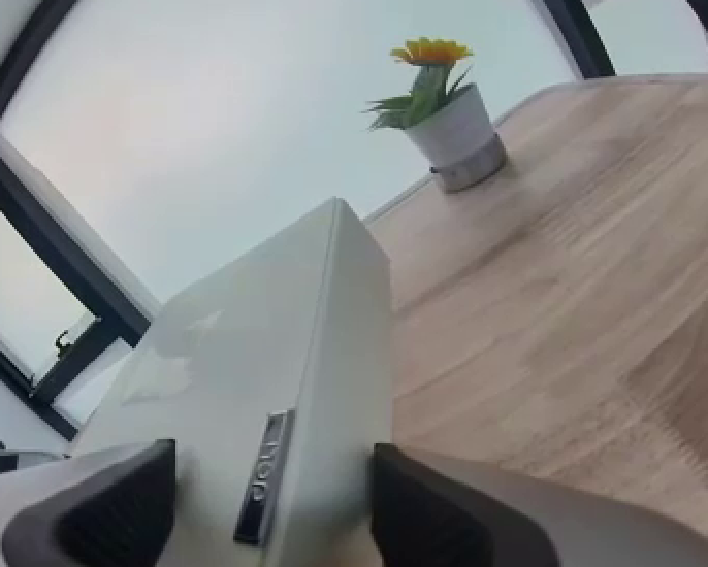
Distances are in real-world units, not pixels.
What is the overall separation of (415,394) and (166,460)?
0.16 metres

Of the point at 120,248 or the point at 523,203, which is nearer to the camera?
the point at 523,203

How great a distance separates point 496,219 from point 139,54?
0.98 meters

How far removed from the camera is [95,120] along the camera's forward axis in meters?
0.67

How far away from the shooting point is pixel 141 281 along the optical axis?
2.993 feet

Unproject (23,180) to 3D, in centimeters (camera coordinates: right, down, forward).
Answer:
(-108.4, -37.8, 65.6)

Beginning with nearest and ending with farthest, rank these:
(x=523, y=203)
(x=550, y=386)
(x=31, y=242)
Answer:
1. (x=550, y=386)
2. (x=523, y=203)
3. (x=31, y=242)

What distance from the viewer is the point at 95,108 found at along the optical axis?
2.146ft

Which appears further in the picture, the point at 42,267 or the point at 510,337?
the point at 42,267

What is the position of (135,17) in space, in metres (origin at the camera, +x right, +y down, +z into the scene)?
(-0.556, -0.774, 0.580)

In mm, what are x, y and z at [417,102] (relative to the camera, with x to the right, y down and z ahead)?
(81, -208, 343)

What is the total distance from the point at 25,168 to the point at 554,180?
1.36m

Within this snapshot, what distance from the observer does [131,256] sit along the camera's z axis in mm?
868

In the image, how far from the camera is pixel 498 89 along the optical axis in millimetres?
833

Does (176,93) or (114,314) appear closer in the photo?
(176,93)

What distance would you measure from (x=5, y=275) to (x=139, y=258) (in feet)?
2.29

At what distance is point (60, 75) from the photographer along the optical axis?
582 mm

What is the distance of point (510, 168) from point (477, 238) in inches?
5.44

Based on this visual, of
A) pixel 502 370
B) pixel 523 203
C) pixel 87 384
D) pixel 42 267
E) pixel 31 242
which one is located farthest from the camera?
pixel 87 384

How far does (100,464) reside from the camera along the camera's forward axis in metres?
0.05

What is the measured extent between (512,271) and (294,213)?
0.74m

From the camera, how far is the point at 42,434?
947mm

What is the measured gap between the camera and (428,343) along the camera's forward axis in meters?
0.23
